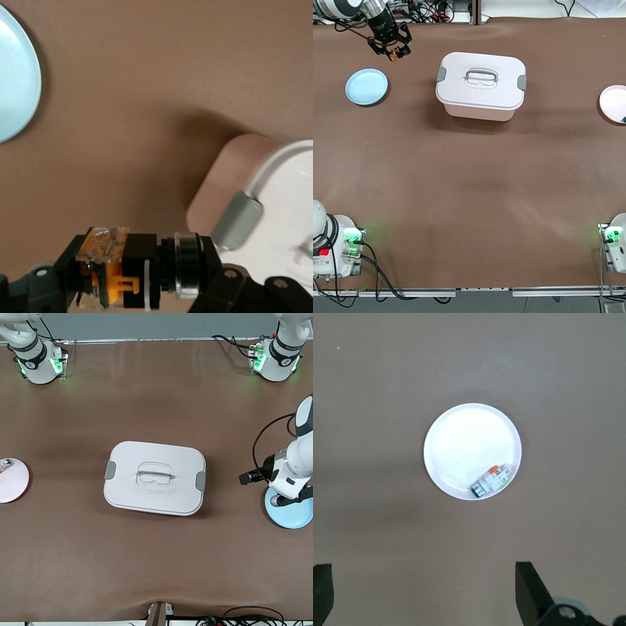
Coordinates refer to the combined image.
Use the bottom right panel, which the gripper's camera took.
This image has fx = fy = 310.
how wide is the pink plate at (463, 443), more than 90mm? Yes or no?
Yes.

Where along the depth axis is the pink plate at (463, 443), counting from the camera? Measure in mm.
598mm.

